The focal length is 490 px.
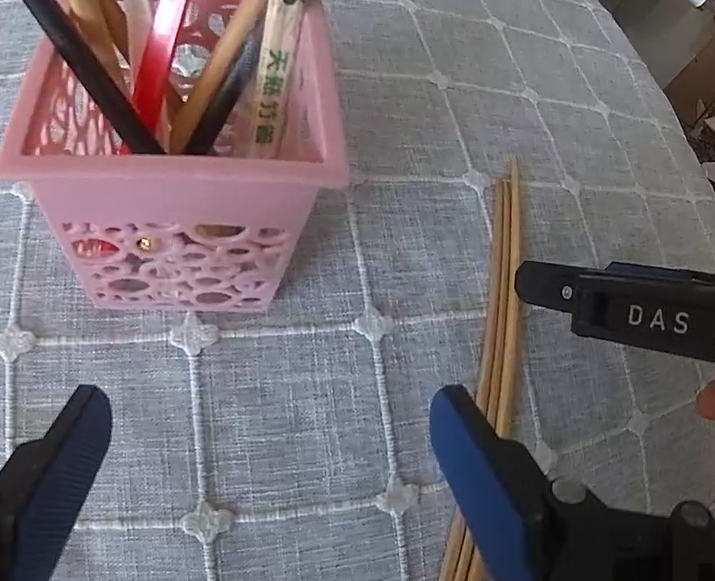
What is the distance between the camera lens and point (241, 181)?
9.5 cm

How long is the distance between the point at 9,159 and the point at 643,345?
17.3cm

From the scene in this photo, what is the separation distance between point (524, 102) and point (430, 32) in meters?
0.074

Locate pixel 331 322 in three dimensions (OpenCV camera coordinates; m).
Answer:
(-0.010, 0.012, 0.195)

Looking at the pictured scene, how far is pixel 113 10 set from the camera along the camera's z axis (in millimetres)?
108

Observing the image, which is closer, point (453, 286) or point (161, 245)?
point (161, 245)

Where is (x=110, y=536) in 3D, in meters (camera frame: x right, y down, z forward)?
(-0.081, 0.088, 0.140)

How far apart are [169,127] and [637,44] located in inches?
54.23

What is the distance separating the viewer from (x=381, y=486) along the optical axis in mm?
176

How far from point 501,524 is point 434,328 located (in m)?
0.133

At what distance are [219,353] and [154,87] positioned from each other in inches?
3.88

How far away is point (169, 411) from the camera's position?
6.41 inches

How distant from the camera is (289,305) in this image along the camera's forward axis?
0.192 meters

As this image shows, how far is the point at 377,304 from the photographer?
8.01 inches

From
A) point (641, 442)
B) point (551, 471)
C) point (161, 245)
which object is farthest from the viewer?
point (641, 442)

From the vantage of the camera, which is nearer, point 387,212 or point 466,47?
point 387,212

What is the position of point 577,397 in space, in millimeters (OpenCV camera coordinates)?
(109, 52, 219)

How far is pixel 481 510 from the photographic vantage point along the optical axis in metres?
0.086

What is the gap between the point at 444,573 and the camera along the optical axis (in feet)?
0.547

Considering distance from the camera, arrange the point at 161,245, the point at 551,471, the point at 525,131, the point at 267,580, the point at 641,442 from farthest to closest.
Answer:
the point at 525,131 > the point at 641,442 > the point at 551,471 > the point at 267,580 > the point at 161,245

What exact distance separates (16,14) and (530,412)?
34.0cm

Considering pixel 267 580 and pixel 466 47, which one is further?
pixel 466 47

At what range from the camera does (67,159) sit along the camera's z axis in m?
0.084
